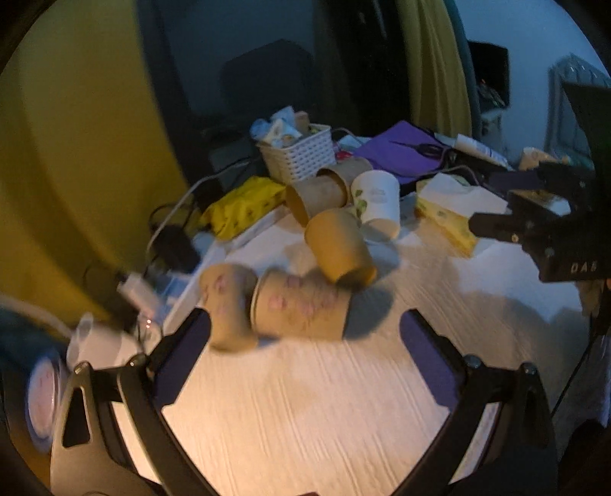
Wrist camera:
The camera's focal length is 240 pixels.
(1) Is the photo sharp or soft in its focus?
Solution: The photo looks soft and slightly blurry.
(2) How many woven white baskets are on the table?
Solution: Just one
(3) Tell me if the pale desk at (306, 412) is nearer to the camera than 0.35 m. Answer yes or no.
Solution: Yes.
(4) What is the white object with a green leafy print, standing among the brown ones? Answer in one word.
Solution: Cup
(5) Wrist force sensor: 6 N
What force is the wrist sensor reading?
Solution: The wrist force sensor reads 6 N.
